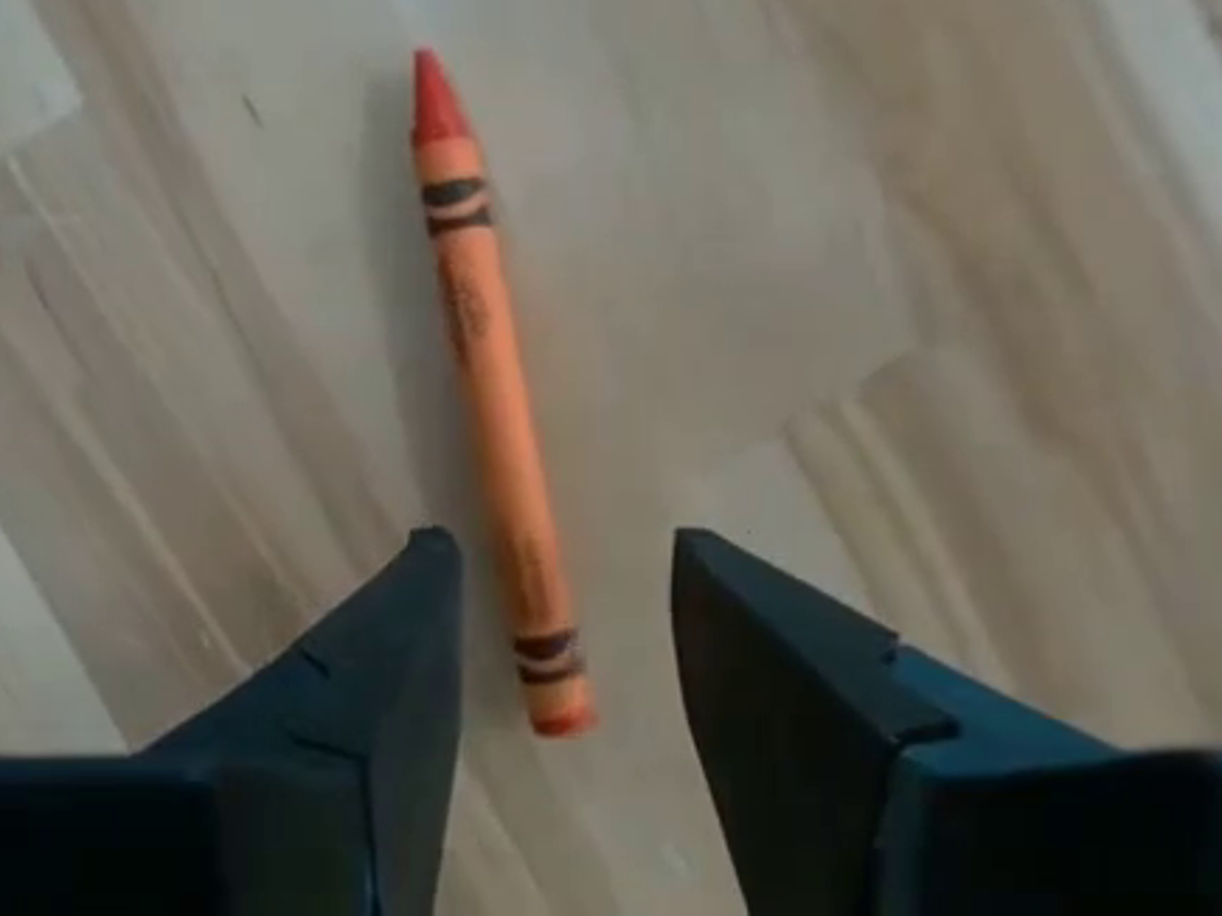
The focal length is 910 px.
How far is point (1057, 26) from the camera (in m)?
0.116
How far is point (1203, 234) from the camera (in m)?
0.116
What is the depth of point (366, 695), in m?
0.065
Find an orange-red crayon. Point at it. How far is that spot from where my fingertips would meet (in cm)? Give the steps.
Where the fingertips would meet: at (583, 565), depth ≈ 10.9 cm
Orange-red crayon: at (450, 155), depth ≈ 11.7 cm
Ahead = object depth − fingertip depth = 11.7 − 10.9 = 0.8 cm
Right of the fingertips ≈ -1.6 cm
Down from the fingertips ≈ -5.1 cm
Straight-line distance = √(ahead² + right² + down²) = √(0.8² + (-1.6)² + (-5.1)²) = 5.4 cm
